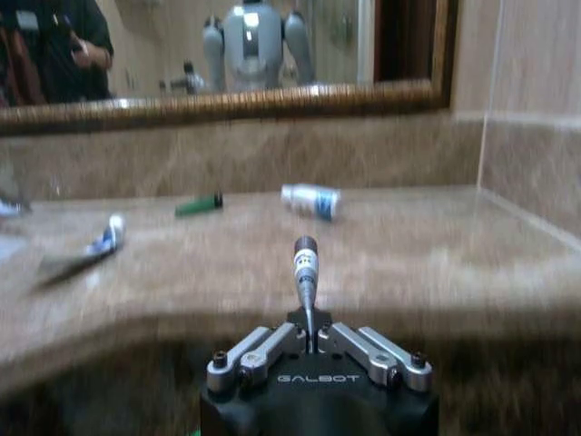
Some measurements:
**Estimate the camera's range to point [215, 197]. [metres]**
It's about 0.633 m away.

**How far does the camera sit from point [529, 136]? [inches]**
20.1 in, roughly.

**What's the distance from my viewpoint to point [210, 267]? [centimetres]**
Around 41.8 cm.

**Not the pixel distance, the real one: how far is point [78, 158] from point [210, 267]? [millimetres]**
I'd say 527 mm.

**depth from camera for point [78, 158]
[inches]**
It's about 28.1 in away.

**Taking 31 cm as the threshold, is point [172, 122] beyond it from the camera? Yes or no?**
Yes.

